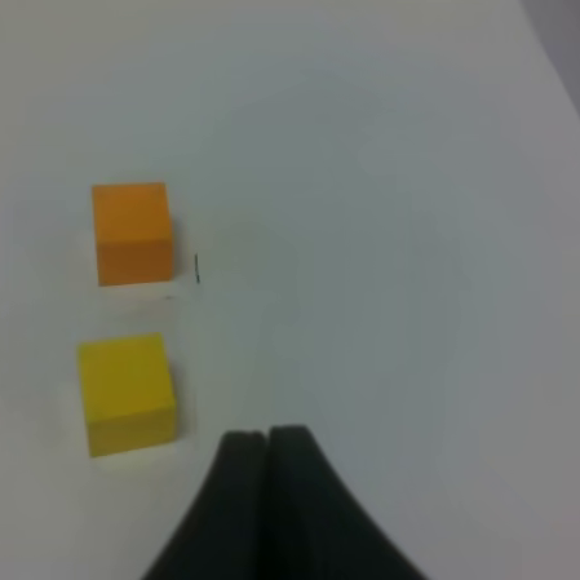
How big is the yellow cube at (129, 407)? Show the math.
Physical size ≈ 5.3 cm
Edge pixels: (119, 339), (135, 448)
Apparent size = √((135 - 119)² + (448 - 339)²) = 110 px
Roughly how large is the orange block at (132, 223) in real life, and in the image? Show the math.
Physical size ≈ 5.4 cm
Edge pixels: (130, 185), (137, 282)
Apparent size = √((137 - 130)² + (282 - 185)²) = 97 px
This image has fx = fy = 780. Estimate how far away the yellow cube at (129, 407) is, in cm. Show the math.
Depth = focal length · physical size / apparent size = 780 · 5.3 / 110 = 37.6 cm
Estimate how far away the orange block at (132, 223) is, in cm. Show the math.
Depth = focal length · physical size / apparent size = 780 · 5.4 / 97 = 43.4 cm
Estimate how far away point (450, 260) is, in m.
0.488
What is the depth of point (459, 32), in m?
0.643
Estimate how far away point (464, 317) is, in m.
0.462
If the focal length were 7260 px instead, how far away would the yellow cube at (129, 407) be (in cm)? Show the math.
Depth = focal length · physical size / apparent size = 7260 · 5.3 / 110 = 349.8 cm
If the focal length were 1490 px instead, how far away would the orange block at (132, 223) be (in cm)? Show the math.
Depth = focal length · physical size / apparent size = 1490 · 5.4 / 97 = 82.9 cm
